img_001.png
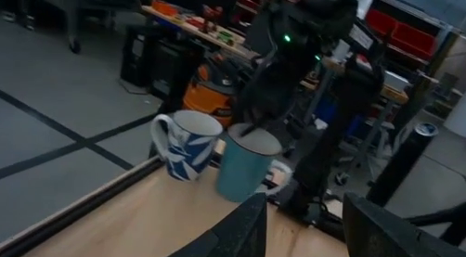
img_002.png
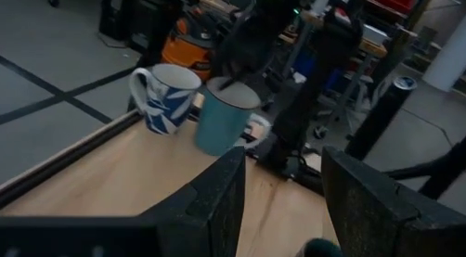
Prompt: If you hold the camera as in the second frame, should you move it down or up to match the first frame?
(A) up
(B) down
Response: A

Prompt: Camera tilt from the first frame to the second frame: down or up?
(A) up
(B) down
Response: B

